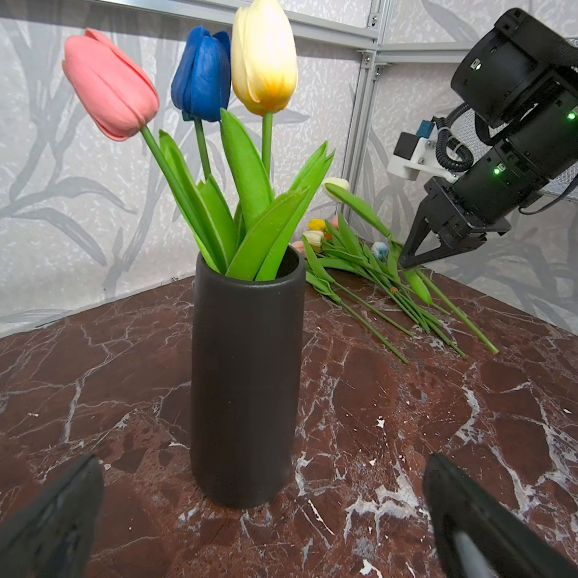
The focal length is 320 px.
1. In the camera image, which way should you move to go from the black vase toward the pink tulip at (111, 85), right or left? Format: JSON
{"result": "left"}
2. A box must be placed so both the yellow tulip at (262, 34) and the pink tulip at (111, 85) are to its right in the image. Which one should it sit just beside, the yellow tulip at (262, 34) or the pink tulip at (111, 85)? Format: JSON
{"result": "the pink tulip"}
